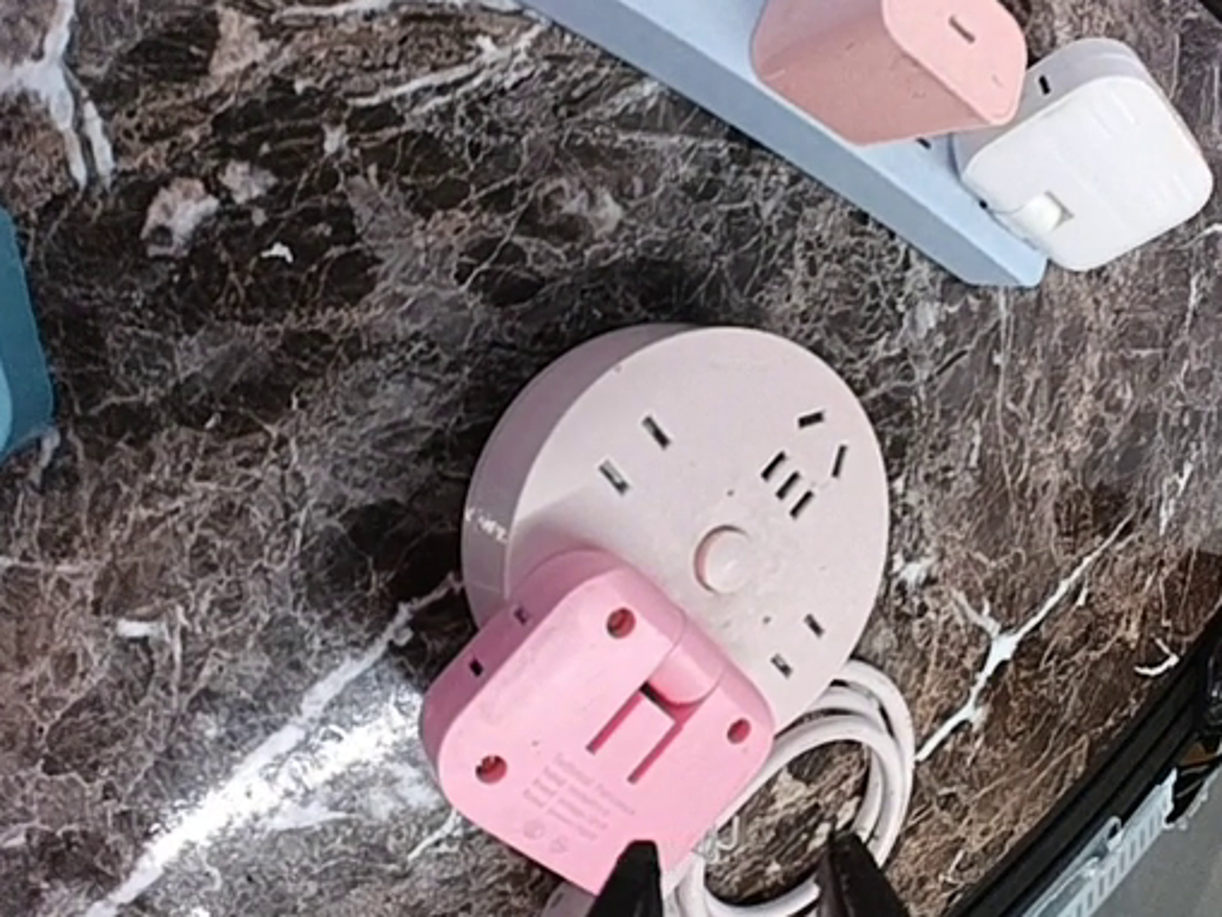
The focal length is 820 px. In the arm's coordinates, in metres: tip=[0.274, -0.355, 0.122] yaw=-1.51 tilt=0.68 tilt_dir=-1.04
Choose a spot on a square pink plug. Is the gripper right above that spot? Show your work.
Square pink plug: at (591, 728)
Spot straight below the gripper: (553, 709)
Error right in the image ≈ 0.008 m
Error up in the image ≈ -0.006 m
Image right, in the arm's axes = (cos(yaw), sin(yaw)) = (cos(-1.51), sin(-1.51)) = (0.061, -0.998)
Image up, in the arm's axes = (-sin(yaw), cos(yaw)) = (0.998, 0.061)
Move = error right * image right + error up * image up = 0.008 * (0.061, -0.998) + (-0.006) * (0.998, 0.061) = (-0.006, -0.008) m
New position = tip + move = (0.274, -0.355) + (-0.006, -0.008) = (0.268, -0.363) m
Distance to move = sqrt((-0.006)^2 + (-0.008)^2) = 0.010 m
Lined up (within 0.02 m)? 0.010 < 0.02, so yes
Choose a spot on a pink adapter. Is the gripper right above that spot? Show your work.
Pink adapter: at (891, 37)
Spot straight below the gripper: (553, 709)
Error right in the image ≈ 0.059 m
Error up in the image ≈ 0.119 m
Image right, in the arm's axes = (cos(yaw), sin(yaw)) = (cos(-1.51), sin(-1.51)) = (0.061, -0.998)
Image up, in the arm's axes = (-sin(yaw), cos(yaw)) = (0.998, 0.061)
Move = error right * image right + error up * image up = 0.059 * (0.061, -0.998) + 0.119 * (0.998, 0.061) = (0.122, -0.052) m
New position = tip + move = (0.274, -0.355) + (0.122, -0.052) = (0.396, -0.407) m
Distance to move = sqrt(0.122^2 + (-0.052)^2) = 0.133 m
Lined up (within 0.02 m)? 0.133 >= 0.02, so no
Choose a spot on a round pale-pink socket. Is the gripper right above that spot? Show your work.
Round pale-pink socket: at (702, 459)
Spot straight below the gripper: (553, 709)
Error right in the image ≈ 0.043 m
Error up in the image ≈ 0.038 m
Image right, in the arm's axes = (cos(yaw), sin(yaw)) = (cos(-1.51), sin(-1.51)) = (0.061, -0.998)
Image up, in the arm's axes = (-sin(yaw), cos(yaw)) = (0.998, 0.061)
Move = error right * image right + error up * image up = 0.043 * (0.061, -0.998) + 0.038 * (0.998, 0.061) = (0.041, -0.041) m
New position = tip + move = (0.274, -0.355) + (0.041, -0.041) = (0.315, -0.396) m
Distance to move = sqrt(0.041^2 + (-0.041)^2) = 0.058 m
Lined up (within 0.02 m)? 0.058 >= 0.02, so no
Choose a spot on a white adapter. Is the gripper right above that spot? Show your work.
White adapter: at (1083, 154)
Spot straight below the gripper: (553, 709)
Error right in the image ≈ 0.135 m
Error up in the image ≈ 0.109 m
Image right, in the arm's axes = (cos(yaw), sin(yaw)) = (cos(-1.51), sin(-1.51)) = (0.061, -0.998)
Image up, in the arm's axes = (-sin(yaw), cos(yaw)) = (0.998, 0.061)
Move = error right * image right + error up * image up = 0.135 * (0.061, -0.998) + 0.109 * (0.998, 0.061) = (0.117, -0.128) m
New position = tip + move = (0.274, -0.355) + (0.117, -0.128) = (0.391, -0.483) m
Distance to move = sqrt(0.117^2 + (-0.128)^2) = 0.173 m
Lined up (within 0.02 m)? 0.173 >= 0.02, so no
